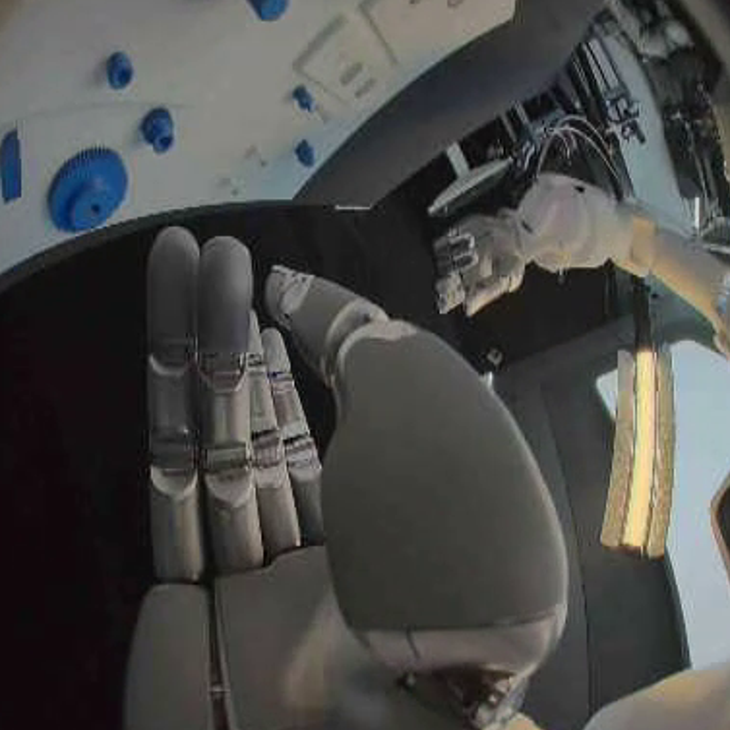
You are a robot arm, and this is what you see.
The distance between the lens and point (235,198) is 28.1 centimeters.
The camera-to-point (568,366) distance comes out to 214.4 centimeters.
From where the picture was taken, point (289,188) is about 35.9 centimeters away.
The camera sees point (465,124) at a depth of 48.6 centimeters.
